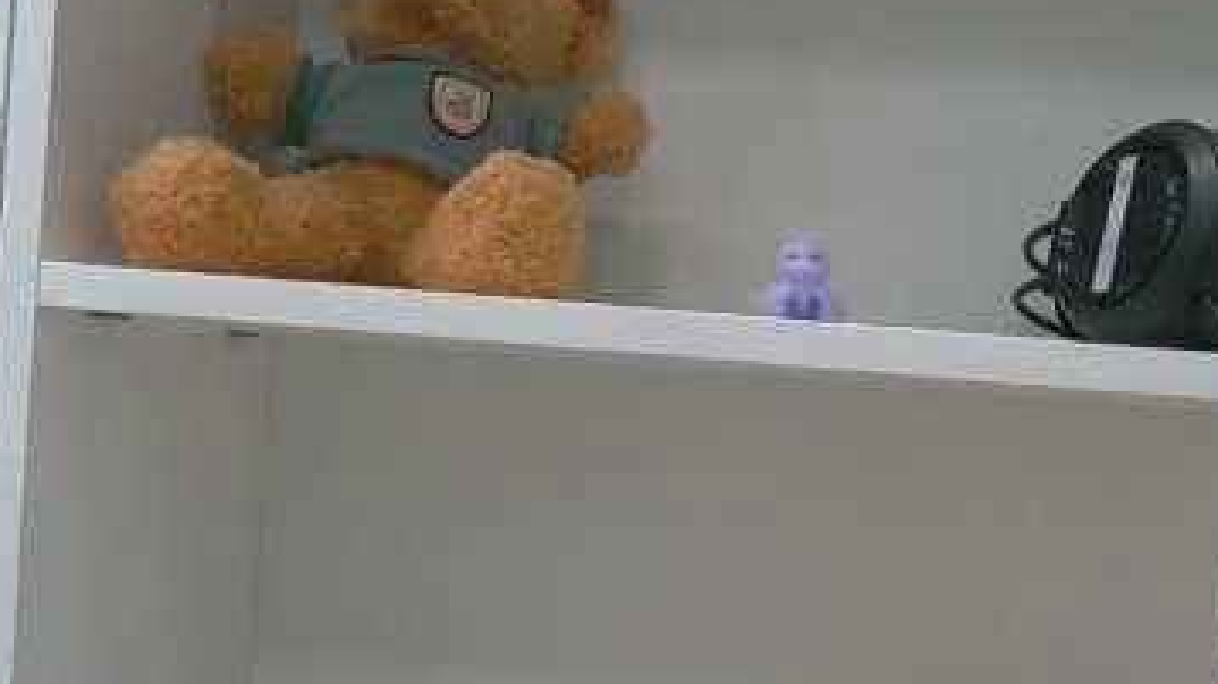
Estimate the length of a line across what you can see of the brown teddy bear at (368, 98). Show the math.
True span: about 22.1 cm
Edges: (210, 86), (644, 120)
Span in the image = sqrt((644 - 210)^2 + (120 - 86)^2) = 435 px
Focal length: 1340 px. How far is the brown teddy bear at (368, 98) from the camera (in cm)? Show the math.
Depth = focal length * true span / span in the image = 1340 * 22.1 / 435 = 68.1 cm
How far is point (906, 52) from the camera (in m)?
0.74
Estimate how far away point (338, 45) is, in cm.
76.3
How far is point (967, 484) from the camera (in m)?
0.75
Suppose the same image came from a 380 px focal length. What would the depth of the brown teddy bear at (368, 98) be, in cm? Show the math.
Depth = focal length * true span / span in the image = 380 * 22.1 / 435 = 19.3 cm
